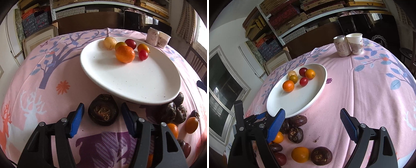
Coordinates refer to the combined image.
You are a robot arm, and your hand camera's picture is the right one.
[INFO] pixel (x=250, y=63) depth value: 43.4in
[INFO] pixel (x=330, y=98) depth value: 8.3in
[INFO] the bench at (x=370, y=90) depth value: 6.2in
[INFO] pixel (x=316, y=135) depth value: 6.1in
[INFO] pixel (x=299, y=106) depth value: 9.0in
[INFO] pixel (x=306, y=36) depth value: 37.8in
